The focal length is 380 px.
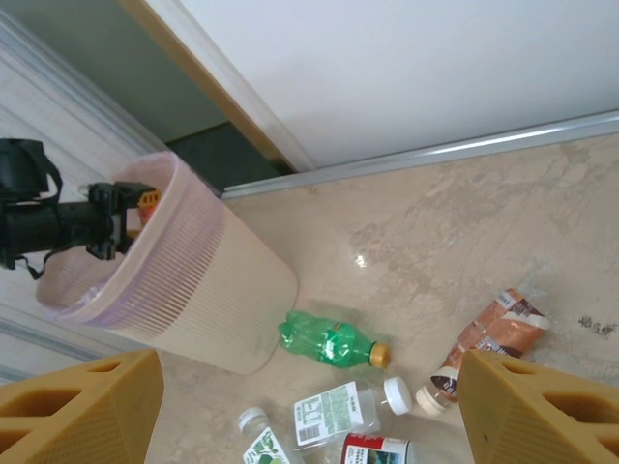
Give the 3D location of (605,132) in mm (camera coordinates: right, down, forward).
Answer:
(404, -131, 511)

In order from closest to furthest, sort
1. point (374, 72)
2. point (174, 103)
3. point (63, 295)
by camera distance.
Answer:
1. point (63, 295)
2. point (374, 72)
3. point (174, 103)

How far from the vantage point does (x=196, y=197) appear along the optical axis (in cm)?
47.5

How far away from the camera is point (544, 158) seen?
0.538 metres

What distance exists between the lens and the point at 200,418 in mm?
632

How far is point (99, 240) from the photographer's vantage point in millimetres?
482

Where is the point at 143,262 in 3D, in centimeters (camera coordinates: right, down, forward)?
(-18.1, 3.6, 42.1)

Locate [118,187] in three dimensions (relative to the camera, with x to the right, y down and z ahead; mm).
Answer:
(-248, -56, 497)

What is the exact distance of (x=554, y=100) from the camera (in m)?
0.586

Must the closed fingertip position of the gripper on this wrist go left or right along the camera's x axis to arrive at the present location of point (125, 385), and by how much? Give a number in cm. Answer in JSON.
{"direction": "left", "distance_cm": 3.8}

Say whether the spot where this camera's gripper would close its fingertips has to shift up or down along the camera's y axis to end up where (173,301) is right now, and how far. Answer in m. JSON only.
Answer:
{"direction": "down", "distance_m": 0.052}

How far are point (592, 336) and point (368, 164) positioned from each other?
46.1 centimetres

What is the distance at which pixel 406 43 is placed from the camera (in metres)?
0.584

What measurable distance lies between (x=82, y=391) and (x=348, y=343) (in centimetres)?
45.9

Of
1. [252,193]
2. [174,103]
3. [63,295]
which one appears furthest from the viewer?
[174,103]

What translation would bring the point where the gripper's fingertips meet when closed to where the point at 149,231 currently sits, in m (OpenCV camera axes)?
(-0.176, -0.032, 0.329)

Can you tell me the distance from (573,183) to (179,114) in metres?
3.236

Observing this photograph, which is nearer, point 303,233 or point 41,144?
point 41,144

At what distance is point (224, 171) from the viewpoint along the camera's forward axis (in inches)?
108.89

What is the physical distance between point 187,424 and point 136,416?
0.651m

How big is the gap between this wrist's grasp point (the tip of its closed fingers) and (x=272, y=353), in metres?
0.547

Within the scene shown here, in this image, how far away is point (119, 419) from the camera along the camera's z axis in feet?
0.249

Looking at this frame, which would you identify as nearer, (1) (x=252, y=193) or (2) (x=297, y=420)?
(2) (x=297, y=420)

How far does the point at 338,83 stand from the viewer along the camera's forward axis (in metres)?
0.694

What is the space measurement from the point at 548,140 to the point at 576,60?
0.111 m

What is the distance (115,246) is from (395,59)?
20.02 inches
